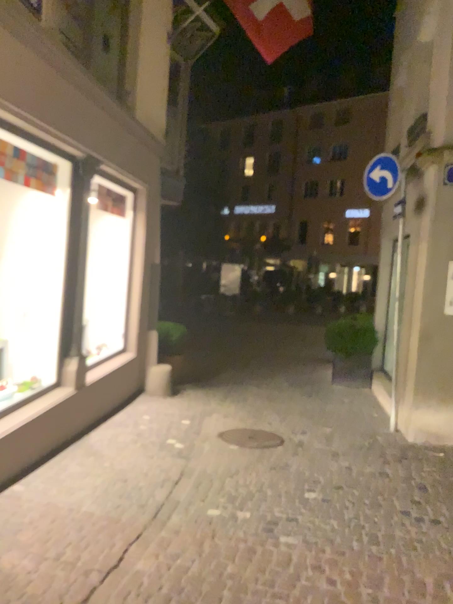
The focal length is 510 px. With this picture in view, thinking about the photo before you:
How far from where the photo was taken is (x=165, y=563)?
2.94 m

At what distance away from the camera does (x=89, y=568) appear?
9.30ft

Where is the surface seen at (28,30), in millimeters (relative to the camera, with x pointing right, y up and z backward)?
(-1337, 1794, -3461)

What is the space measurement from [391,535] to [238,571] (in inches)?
46.1

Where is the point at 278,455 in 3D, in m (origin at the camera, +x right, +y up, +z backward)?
(0.50, -1.52, -4.87)

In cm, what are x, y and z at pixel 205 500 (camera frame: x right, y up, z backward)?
(-15, -154, -383)

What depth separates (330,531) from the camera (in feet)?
11.3

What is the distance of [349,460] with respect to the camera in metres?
4.80

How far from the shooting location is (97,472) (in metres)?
4.25

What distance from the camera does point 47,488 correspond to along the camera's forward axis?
381 centimetres

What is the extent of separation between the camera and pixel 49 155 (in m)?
4.31

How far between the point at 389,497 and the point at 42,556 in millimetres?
2589

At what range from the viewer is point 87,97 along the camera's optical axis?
4715mm

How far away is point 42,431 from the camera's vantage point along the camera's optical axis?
4.39 m
